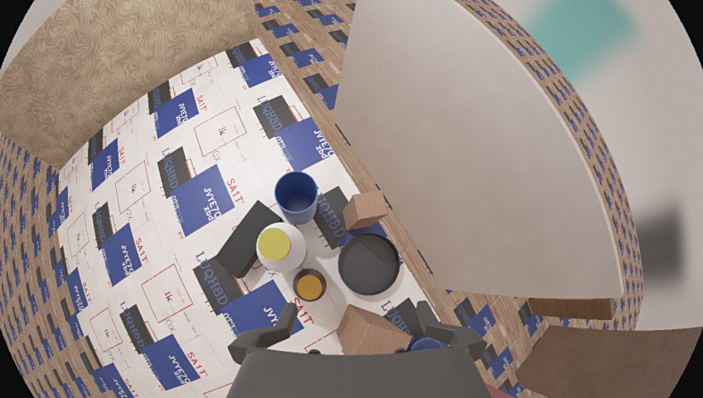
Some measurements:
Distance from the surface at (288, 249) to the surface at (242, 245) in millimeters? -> About 154 millimeters.
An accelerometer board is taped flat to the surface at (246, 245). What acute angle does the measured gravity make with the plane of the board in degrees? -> About 90 deg.
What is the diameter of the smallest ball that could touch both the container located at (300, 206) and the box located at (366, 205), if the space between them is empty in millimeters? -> About 45 millimeters.
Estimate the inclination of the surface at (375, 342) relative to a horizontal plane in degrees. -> About 0 deg.
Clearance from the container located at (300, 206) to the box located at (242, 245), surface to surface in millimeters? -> About 6 millimeters.
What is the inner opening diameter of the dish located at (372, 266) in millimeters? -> About 99 millimeters.
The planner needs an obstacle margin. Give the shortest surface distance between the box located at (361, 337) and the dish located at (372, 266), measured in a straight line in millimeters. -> About 22 millimeters.
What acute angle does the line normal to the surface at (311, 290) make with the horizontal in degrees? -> About 90 deg.
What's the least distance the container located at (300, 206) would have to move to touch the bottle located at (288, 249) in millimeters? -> About 18 millimeters.
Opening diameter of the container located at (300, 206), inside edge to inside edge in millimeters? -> About 54 millimeters.
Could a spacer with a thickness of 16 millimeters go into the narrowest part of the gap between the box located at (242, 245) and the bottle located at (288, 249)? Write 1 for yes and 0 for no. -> 0
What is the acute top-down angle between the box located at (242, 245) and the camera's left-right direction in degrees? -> About 56 deg.
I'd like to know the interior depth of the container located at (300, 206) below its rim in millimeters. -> About 90 millimeters.
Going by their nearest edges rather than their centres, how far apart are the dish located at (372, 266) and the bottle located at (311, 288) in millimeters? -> About 25 millimeters.
